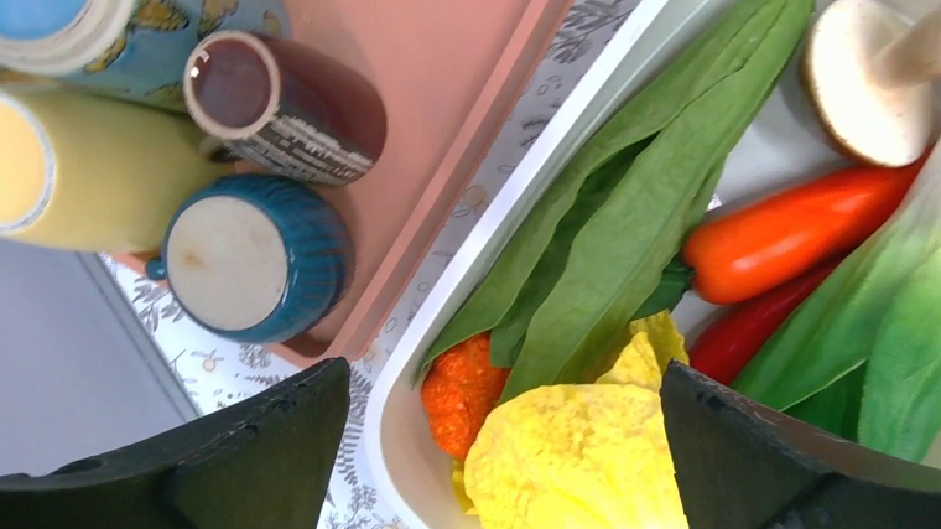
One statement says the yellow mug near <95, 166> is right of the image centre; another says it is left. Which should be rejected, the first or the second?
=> the first
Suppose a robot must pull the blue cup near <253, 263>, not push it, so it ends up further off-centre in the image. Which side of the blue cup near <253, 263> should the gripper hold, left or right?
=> left
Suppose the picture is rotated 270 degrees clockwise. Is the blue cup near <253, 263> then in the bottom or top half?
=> bottom
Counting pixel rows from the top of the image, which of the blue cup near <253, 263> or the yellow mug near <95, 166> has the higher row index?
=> the blue cup
